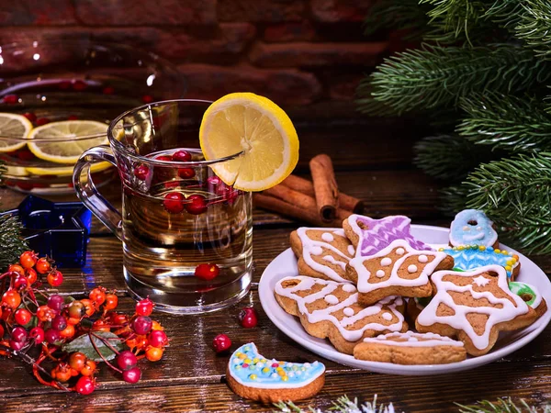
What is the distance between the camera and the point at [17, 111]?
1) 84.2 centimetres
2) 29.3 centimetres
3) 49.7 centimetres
1)

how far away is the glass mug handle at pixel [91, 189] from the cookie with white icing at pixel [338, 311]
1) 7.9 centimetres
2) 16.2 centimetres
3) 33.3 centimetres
2)

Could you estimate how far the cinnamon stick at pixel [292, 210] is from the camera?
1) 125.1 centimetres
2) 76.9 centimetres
2)

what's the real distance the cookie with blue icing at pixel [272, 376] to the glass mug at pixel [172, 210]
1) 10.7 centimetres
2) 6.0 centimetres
1)

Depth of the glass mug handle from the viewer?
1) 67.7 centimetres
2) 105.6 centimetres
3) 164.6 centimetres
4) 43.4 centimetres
1)

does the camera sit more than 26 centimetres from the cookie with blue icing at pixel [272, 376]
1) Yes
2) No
1)

